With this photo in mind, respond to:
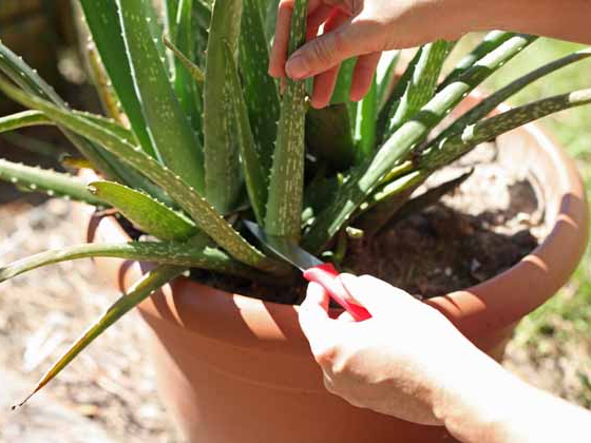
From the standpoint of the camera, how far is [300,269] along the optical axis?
86 centimetres

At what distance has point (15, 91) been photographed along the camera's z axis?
0.58m

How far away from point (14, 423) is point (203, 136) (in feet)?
1.80

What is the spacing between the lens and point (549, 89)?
1.82m

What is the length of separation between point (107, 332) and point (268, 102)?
659 millimetres

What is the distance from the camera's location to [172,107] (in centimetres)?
90

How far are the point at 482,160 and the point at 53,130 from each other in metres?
1.07

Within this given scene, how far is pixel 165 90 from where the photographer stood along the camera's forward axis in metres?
0.89

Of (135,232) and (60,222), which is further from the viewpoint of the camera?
(60,222)

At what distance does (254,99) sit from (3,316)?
739mm

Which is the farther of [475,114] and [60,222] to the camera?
[60,222]

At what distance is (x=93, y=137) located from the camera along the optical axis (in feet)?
2.22

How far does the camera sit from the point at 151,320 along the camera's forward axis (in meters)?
0.92

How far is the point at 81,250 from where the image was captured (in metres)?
0.76

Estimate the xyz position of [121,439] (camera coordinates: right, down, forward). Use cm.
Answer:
(-26, 33, 120)

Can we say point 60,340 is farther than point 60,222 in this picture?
No

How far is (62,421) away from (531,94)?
4.00 ft

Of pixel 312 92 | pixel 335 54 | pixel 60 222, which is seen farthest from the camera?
pixel 60 222

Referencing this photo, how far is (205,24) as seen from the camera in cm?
95

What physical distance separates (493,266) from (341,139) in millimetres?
255

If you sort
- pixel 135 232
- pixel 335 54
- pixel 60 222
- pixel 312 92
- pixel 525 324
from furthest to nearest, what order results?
pixel 60 222 → pixel 525 324 → pixel 135 232 → pixel 312 92 → pixel 335 54

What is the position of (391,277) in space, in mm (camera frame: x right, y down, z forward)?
(120, 71, 1007)

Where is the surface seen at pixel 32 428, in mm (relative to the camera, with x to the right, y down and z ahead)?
(-388, 306, 1181)
